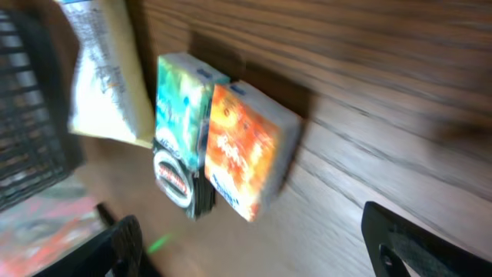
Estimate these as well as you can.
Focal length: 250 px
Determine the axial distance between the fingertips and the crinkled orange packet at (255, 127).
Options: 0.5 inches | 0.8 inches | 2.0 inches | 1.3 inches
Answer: 2.0 inches
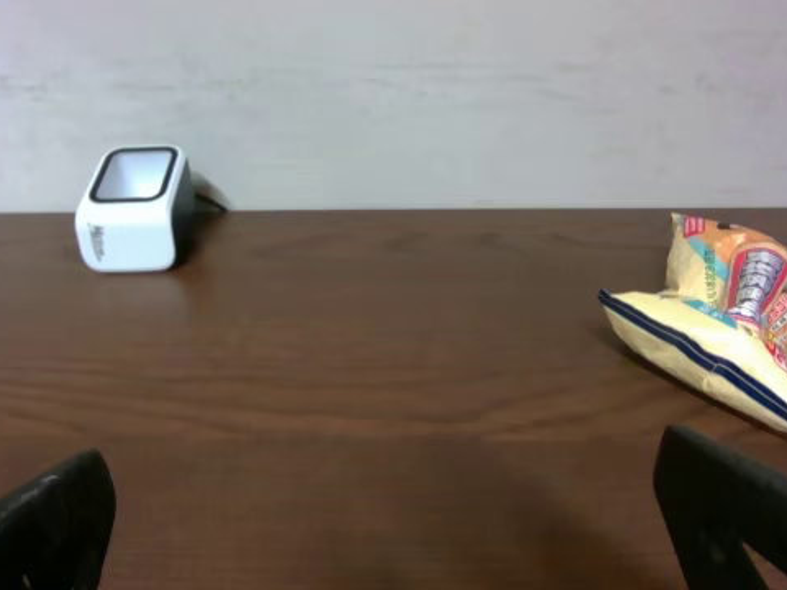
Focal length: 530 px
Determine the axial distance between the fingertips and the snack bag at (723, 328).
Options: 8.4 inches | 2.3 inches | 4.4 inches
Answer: 8.4 inches
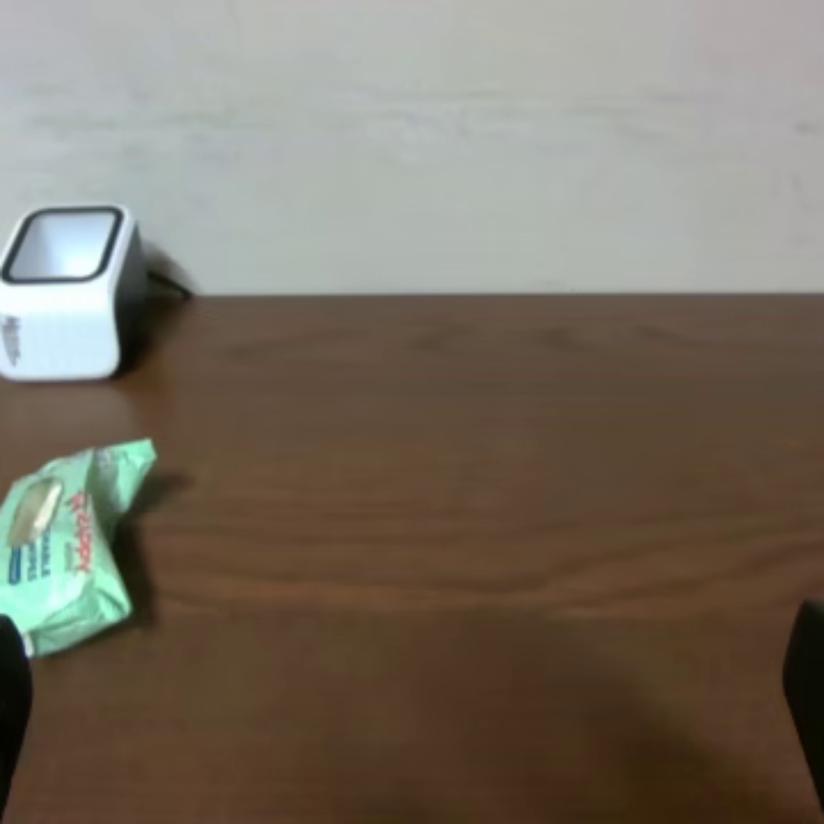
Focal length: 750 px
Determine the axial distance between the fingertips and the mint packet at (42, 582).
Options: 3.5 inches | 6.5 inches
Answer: 6.5 inches
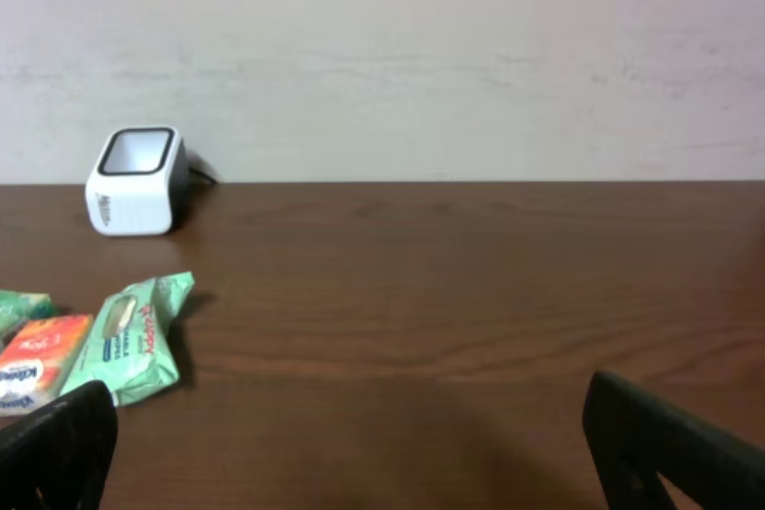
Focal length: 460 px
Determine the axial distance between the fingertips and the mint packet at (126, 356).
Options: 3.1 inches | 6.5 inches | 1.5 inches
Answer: 6.5 inches
